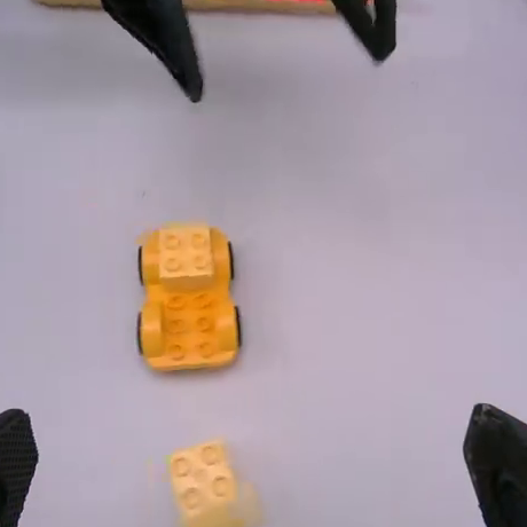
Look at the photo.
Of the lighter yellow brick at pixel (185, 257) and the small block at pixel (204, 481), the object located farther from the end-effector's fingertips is the lighter yellow brick.
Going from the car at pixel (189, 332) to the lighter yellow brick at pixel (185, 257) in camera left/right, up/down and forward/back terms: 0.3 cm to the left, 4.5 cm up and 0.3 cm forward.
